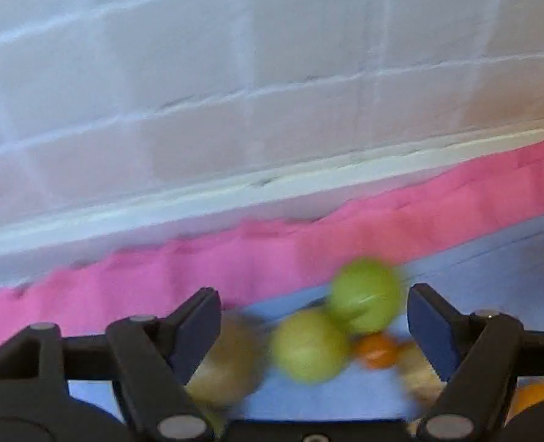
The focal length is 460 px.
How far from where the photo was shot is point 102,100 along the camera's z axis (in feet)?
0.79

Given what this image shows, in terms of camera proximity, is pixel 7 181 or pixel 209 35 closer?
pixel 209 35

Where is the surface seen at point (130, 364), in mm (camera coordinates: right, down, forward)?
(-27, 27, 82)

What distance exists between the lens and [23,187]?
28.3 centimetres

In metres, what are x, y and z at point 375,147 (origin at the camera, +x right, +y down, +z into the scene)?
(0.075, -0.053, 0.325)

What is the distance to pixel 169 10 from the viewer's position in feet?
0.67

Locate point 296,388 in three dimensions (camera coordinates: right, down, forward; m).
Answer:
(0.013, 0.104, 0.271)

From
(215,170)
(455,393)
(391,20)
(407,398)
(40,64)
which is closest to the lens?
(455,393)

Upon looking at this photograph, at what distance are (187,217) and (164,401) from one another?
25.7 cm

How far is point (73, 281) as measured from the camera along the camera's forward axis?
1.013 feet

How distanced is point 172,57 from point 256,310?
0.16m

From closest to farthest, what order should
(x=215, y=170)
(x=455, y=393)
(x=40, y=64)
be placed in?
(x=455, y=393) → (x=40, y=64) → (x=215, y=170)

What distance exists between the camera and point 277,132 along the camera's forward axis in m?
0.29

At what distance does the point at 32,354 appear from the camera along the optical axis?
8.6 centimetres

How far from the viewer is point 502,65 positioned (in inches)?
10.83

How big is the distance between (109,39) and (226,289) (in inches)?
6.72

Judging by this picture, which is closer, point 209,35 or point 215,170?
point 209,35

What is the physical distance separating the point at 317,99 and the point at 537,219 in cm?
19.8

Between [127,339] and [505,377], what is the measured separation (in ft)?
0.24

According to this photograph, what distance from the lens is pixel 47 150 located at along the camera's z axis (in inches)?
10.30

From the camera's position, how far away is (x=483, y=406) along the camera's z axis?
6.4 cm

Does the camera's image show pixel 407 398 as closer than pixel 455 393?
No

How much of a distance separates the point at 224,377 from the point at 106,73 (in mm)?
176
